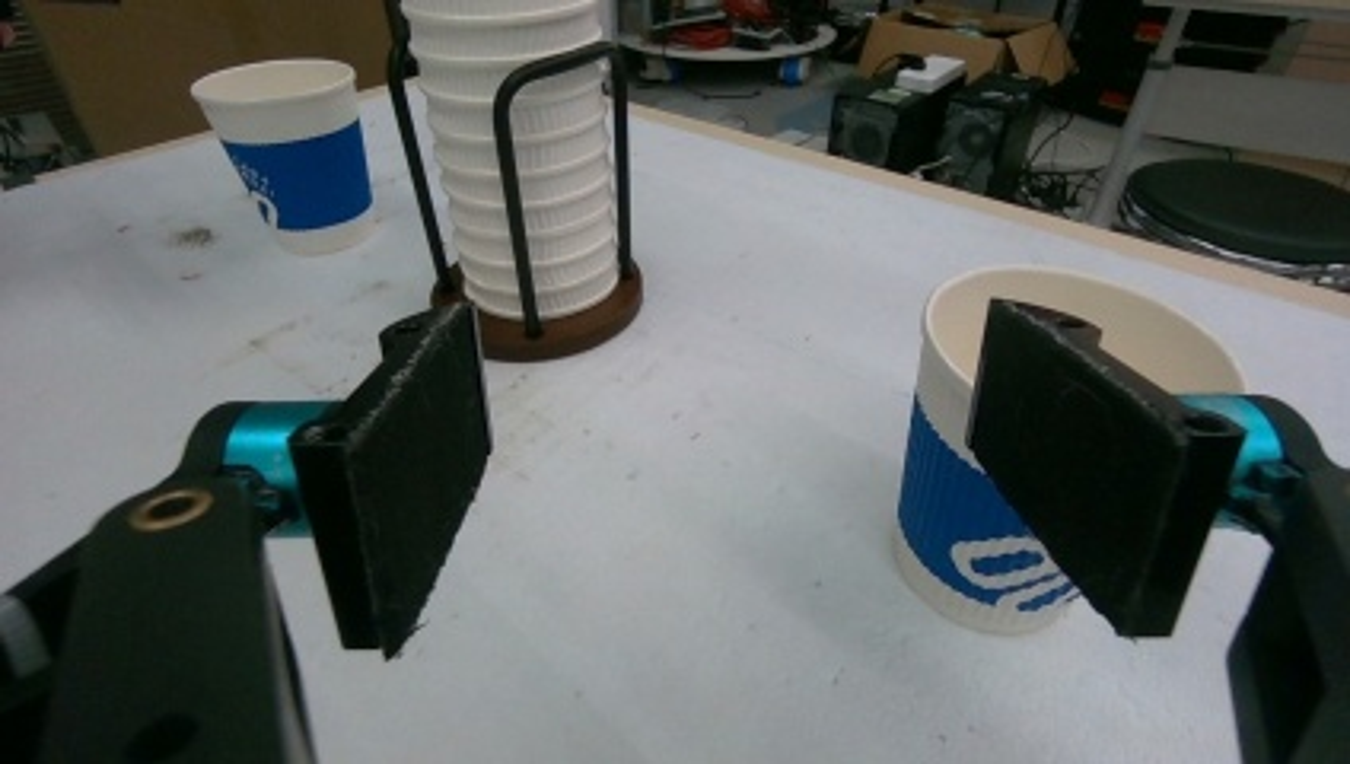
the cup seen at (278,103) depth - 34 cm.
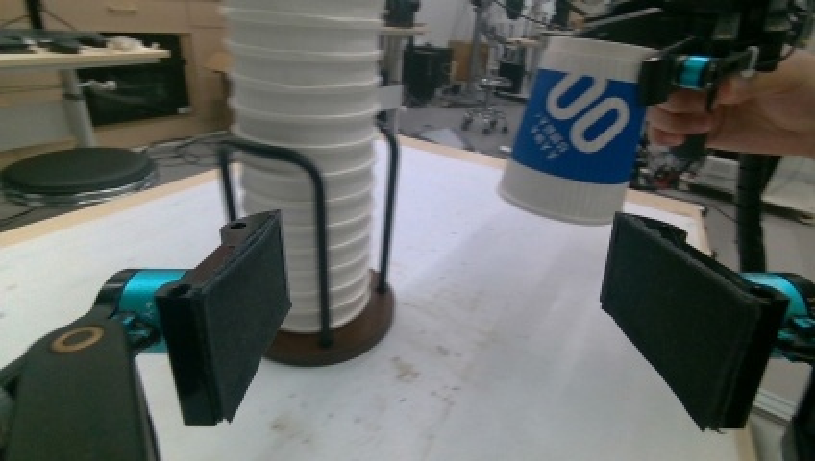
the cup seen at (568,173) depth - 22 cm.
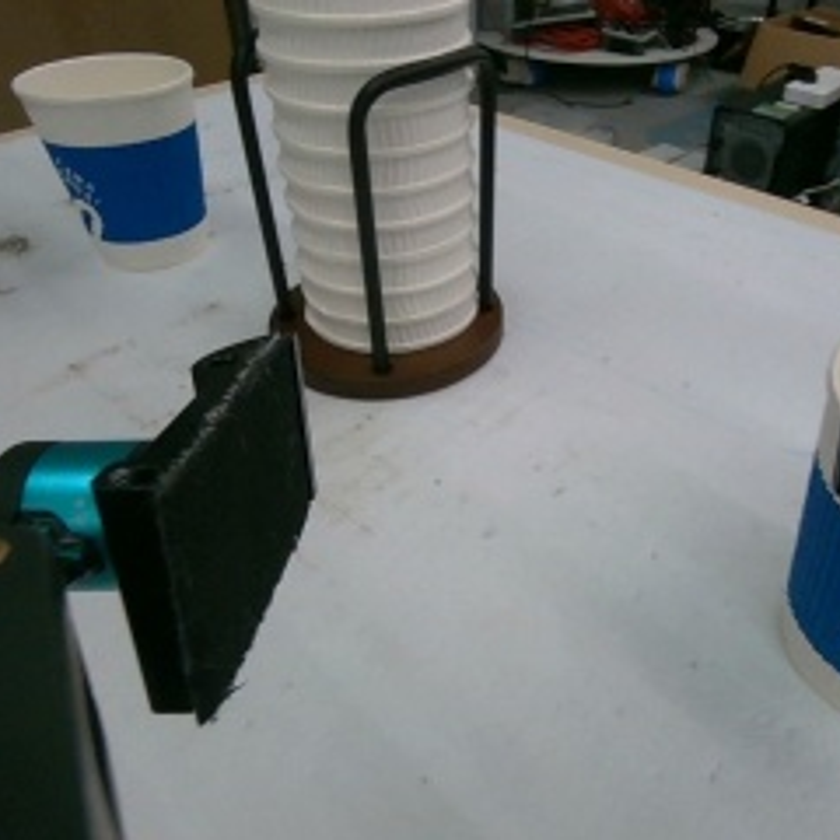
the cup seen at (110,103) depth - 34 cm.
